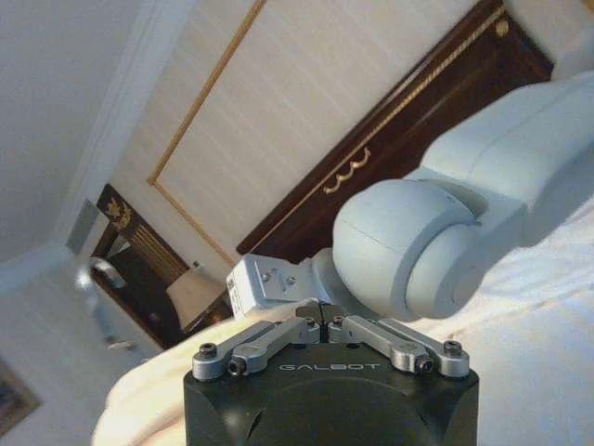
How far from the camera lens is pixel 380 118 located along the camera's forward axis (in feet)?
5.64

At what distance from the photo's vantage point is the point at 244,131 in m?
2.12

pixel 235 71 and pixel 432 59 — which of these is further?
pixel 235 71

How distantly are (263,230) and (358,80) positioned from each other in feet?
3.47

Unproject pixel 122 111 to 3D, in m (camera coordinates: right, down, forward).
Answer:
(-1.147, -0.764, 2.370)

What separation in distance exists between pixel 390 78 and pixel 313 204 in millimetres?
767

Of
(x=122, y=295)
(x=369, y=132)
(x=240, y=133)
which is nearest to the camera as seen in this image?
(x=369, y=132)

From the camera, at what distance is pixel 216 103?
6.917 ft

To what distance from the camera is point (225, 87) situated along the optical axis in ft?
6.67

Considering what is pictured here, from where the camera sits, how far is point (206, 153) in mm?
2304

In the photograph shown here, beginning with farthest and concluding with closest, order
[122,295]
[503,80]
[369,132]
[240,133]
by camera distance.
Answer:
[122,295], [240,133], [369,132], [503,80]

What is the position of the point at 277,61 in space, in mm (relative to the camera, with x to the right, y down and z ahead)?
(-110, -841, 1843)

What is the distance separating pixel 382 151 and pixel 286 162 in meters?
0.56

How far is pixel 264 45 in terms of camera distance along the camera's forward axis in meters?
1.83

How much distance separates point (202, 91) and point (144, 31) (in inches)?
16.98

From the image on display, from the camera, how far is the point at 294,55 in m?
1.78

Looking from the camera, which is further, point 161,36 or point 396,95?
point 161,36

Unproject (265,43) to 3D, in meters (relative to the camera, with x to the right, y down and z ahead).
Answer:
(-0.165, -0.927, 1.825)

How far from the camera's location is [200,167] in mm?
2378

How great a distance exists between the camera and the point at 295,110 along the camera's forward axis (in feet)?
6.33

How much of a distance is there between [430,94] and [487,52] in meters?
0.26

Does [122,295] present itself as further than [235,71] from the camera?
Yes

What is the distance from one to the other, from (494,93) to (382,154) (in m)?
0.53
